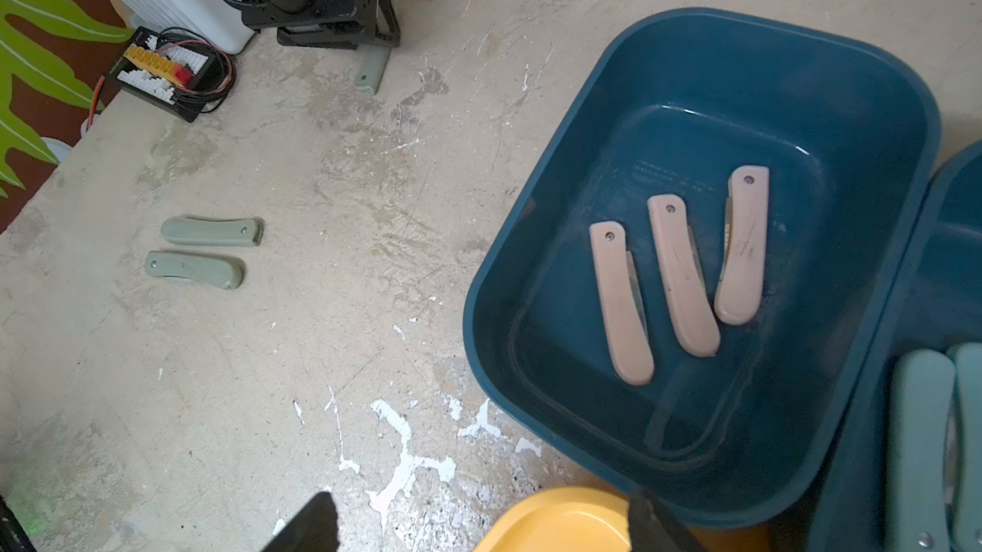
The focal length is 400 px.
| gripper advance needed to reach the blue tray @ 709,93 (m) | 0.23 |
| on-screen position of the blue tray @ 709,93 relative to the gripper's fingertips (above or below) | above |
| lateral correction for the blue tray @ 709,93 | right |
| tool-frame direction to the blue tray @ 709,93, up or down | up |
